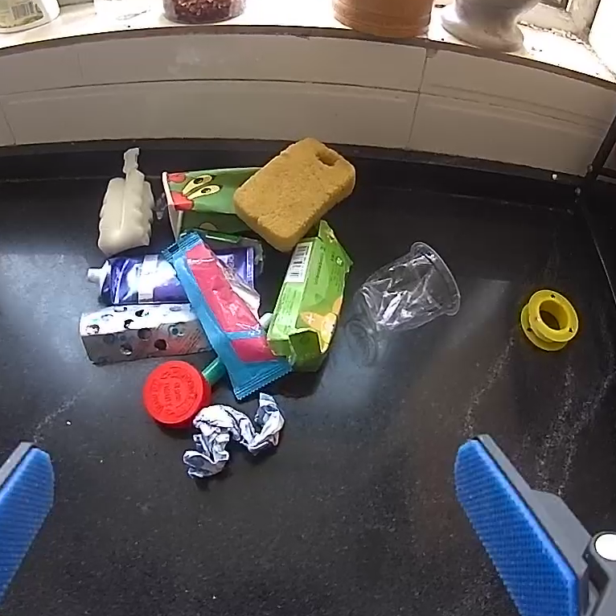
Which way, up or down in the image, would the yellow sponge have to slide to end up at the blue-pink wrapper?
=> Down
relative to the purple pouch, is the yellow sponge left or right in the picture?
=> Right
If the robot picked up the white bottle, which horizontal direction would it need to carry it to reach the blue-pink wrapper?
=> Right
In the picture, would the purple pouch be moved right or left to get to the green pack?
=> Right
